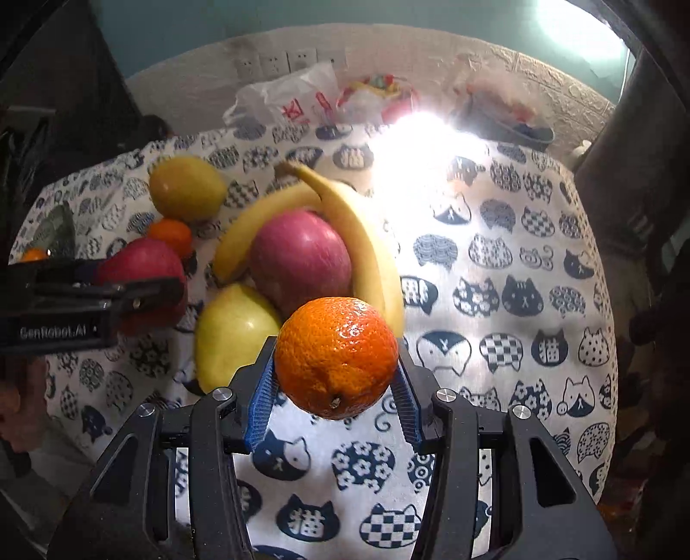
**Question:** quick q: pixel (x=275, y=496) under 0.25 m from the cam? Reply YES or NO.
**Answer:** YES

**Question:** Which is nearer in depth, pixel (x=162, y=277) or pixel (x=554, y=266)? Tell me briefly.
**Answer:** Going with pixel (x=162, y=277).

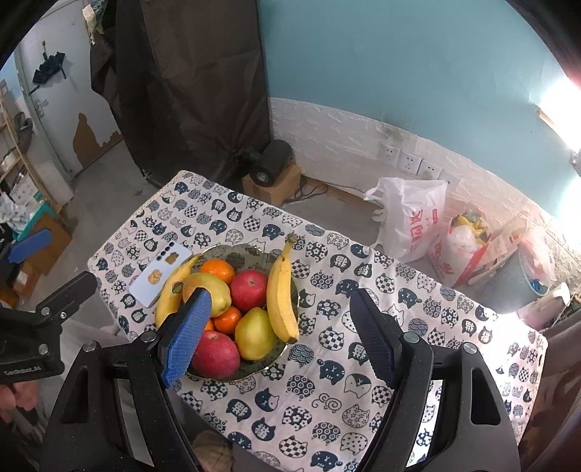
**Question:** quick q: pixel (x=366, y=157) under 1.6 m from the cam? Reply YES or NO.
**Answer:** YES

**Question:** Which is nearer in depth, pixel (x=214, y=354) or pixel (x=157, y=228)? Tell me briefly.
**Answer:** Going with pixel (x=214, y=354).

